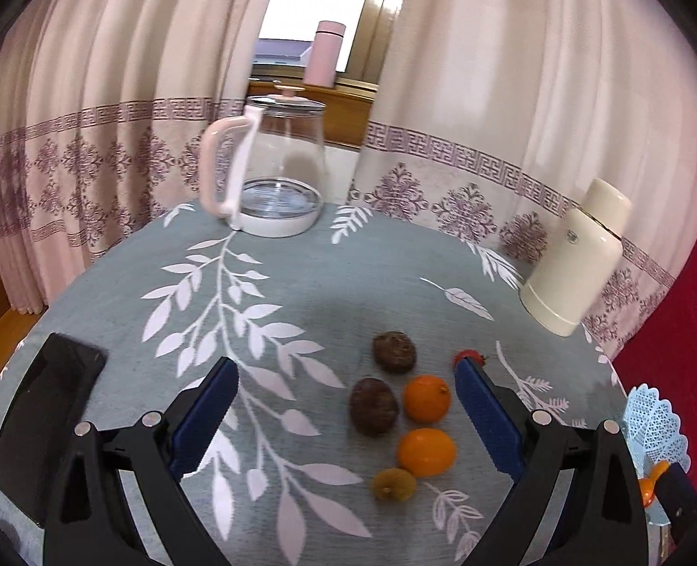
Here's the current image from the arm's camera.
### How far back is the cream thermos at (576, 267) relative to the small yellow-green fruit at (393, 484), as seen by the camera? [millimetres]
171 millimetres.

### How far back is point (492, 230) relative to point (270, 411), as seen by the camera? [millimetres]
351 millimetres.

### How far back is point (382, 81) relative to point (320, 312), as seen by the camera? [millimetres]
117 millimetres.

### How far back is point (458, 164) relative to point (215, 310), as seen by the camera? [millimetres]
254 millimetres.

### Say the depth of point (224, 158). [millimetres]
319 millimetres.

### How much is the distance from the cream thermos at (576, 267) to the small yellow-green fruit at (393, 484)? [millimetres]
380 millimetres.

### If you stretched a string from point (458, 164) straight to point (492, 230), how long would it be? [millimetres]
156 millimetres.

